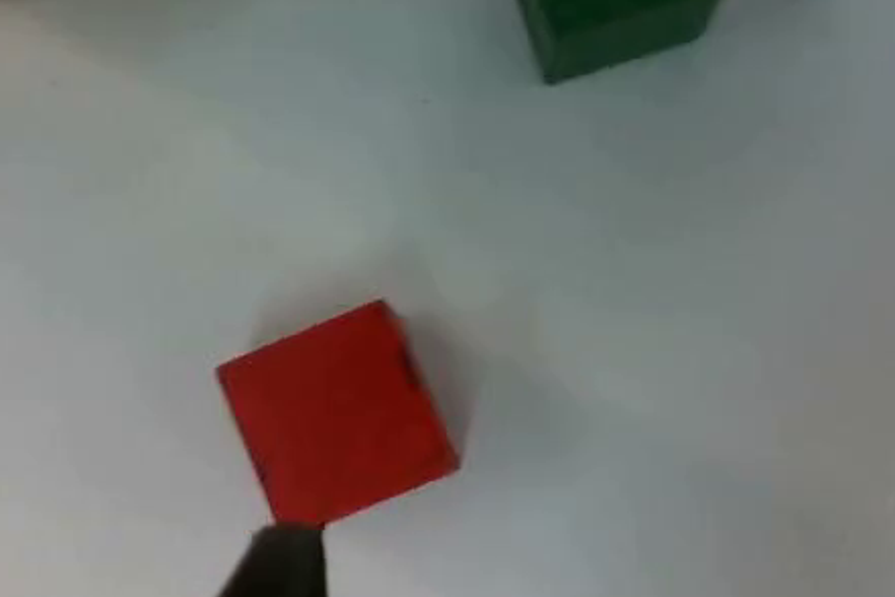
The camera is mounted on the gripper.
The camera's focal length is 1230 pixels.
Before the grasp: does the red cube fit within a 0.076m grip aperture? yes
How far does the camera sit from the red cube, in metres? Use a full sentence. The red cube lies at roughly 0.317m from the camera.
